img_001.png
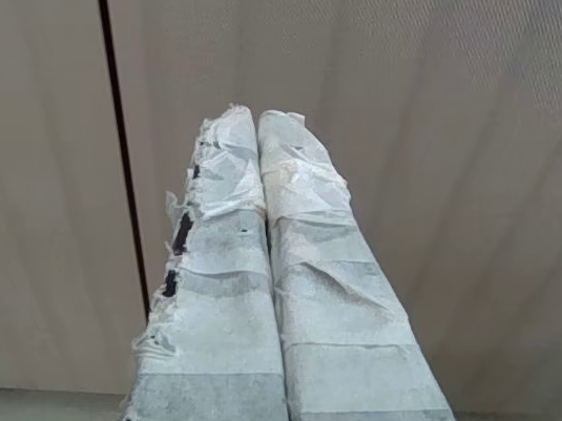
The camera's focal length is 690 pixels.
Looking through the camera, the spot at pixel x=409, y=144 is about 15 in away.
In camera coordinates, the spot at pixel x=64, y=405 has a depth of 29 in.
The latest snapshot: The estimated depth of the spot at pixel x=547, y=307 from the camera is 21 in.
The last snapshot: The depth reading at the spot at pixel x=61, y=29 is 12 in.
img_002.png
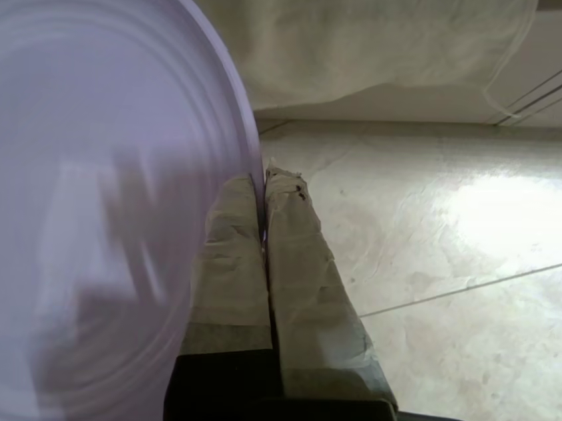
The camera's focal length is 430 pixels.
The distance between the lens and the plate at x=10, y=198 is 7 in.
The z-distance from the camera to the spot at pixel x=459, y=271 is 25 in.
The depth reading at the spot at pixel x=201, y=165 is 6 in.
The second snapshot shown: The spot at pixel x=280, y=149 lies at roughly 27 in from the camera.
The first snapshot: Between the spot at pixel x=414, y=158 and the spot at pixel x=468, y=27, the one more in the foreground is the spot at pixel x=468, y=27.
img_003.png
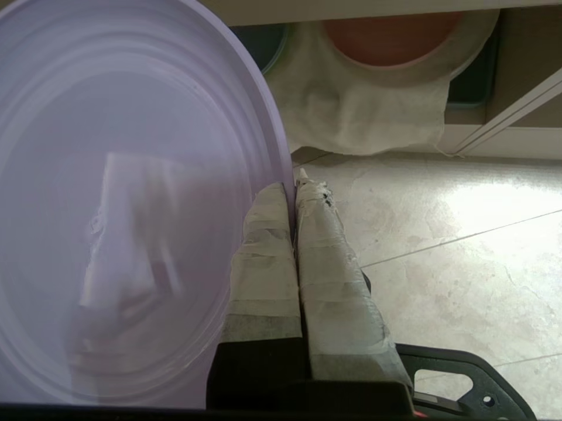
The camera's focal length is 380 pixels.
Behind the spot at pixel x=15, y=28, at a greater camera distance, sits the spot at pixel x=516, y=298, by 30 in.
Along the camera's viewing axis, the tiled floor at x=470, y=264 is 37 in out.
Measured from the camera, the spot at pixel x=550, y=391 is 36 in away.
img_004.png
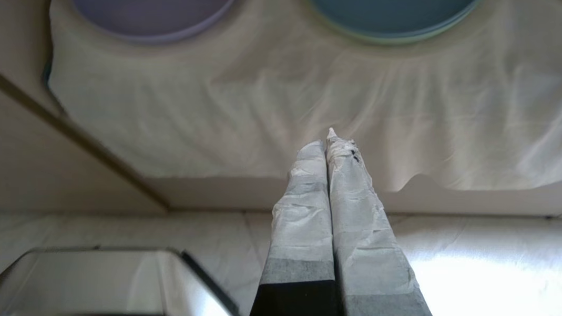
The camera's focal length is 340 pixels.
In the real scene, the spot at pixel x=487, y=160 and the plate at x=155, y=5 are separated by 17 in, point to point.
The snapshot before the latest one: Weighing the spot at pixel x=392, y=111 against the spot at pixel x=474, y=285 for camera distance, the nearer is the spot at pixel x=392, y=111.
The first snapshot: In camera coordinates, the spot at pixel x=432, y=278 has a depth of 20 in.
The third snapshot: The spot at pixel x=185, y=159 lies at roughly 7 in from the camera.
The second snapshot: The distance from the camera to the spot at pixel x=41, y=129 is 6 in.
